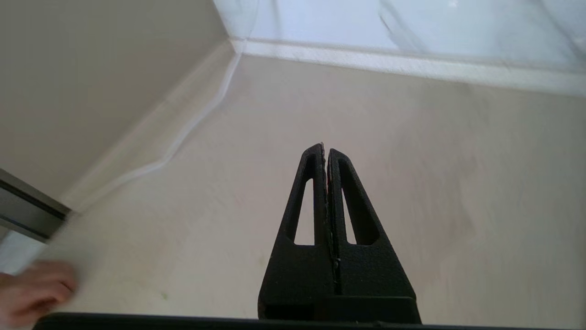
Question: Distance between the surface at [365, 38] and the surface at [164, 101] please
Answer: 0.507 meters

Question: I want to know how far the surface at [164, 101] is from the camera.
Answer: 0.757 meters

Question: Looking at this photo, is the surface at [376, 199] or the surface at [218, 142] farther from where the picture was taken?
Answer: the surface at [218, 142]

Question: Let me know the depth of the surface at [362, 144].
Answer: 0.529 meters

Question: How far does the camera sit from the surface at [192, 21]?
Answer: 0.770 meters

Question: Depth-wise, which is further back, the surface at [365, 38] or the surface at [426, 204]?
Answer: the surface at [365, 38]

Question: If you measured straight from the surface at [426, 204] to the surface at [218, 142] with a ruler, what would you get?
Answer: 0.415 meters

